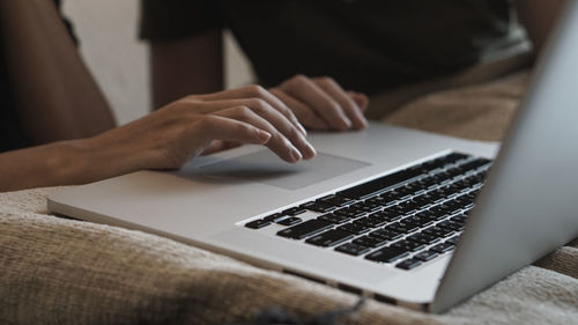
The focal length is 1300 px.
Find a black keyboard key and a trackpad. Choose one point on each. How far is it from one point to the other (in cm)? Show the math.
Black keyboard key: at (379, 184), depth ≈ 84.6 cm
Trackpad: at (282, 169), depth ≈ 88.4 cm
Difference in the image plane ≈ 6.4 cm
Depth difference = 88.4 − 84.6 = 3.8 cm
Distance = √(difference in the image plane² + depth difference²) = √(6.4² + 3.8²) = 7.4 cm
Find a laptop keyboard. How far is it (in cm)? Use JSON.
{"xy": [391, 213], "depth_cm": 77.9}
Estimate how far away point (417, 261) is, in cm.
70.6
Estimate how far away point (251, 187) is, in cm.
83.8
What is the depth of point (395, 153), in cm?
94.2
